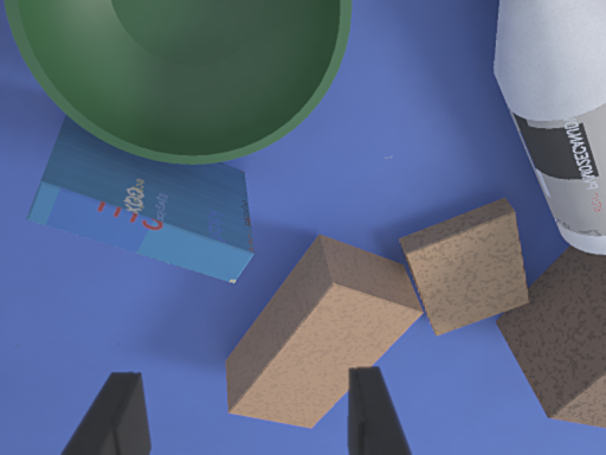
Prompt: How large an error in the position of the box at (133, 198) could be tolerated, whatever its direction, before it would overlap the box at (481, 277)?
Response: 3.7in.

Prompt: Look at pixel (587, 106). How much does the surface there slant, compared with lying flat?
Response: 12°.

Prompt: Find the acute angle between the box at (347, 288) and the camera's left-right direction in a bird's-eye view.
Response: 59°.

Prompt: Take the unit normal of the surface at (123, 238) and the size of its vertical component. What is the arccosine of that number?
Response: 0°.

